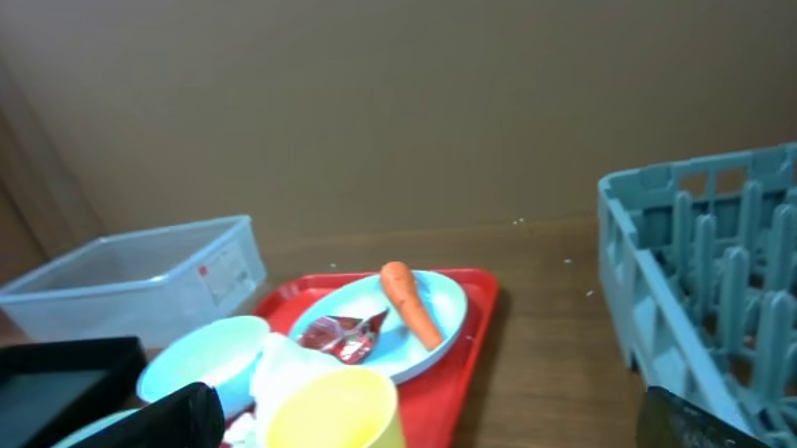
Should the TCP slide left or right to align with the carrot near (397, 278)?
left

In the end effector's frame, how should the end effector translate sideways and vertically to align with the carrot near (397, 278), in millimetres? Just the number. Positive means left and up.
(32, -159)

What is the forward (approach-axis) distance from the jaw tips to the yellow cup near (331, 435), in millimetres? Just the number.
135

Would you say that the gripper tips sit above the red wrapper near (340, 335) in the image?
no

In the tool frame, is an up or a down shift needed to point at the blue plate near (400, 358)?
down

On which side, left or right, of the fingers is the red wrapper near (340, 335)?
left

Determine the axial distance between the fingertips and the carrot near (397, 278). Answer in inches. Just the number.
13.5

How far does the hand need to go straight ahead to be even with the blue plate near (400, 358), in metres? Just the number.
0.253

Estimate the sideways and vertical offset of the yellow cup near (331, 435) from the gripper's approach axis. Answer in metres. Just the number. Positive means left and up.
(0.062, -0.159)

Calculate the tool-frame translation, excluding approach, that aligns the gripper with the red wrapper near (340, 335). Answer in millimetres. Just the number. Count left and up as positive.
(81, -178)

